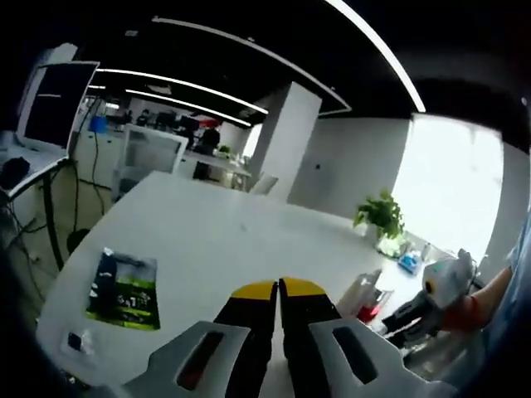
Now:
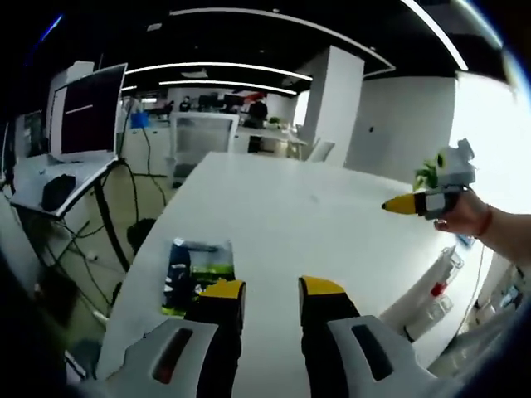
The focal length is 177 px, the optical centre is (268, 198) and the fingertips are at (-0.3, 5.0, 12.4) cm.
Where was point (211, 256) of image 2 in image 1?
[136, 270]
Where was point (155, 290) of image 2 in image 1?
[82, 294]
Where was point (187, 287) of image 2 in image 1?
[111, 295]
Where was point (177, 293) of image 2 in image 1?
[101, 299]
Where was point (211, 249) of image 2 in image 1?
[137, 263]
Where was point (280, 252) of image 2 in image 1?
[204, 274]
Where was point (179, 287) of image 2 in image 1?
[103, 294]
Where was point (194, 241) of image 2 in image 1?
[123, 254]
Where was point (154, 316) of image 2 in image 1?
[80, 318]
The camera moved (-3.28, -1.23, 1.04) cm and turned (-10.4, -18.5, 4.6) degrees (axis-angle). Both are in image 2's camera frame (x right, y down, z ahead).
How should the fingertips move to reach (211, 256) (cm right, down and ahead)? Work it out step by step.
Match in image 1: (136, 270)
Lens distortion: too large to triangulate
Depth: about 29.3 cm
Right of the camera: about -10.2 cm
Down from the camera: about 10.4 cm
From the fingertips = (right, down, depth) - fingertips = (-10.2, 10.4, 29.3) - (-0.3, 5.0, 12.4) = (-9.9, 5.4, 16.9) cm
Is that point where the fingertips would close? no
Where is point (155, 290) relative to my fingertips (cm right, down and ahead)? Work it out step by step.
Match in image 1: (82, 294)
Lens distortion: too large to triangulate
Depth: about 20.0 cm
Right of the camera: about -17.2 cm
Down from the camera: about 14.0 cm
From the fingertips = (right, down, depth) - fingertips = (-17.2, 14.0, 20.0) - (-0.3, 5.0, 12.4) = (-16.9, 9.0, 7.6) cm
Is that point where the fingertips would close? no
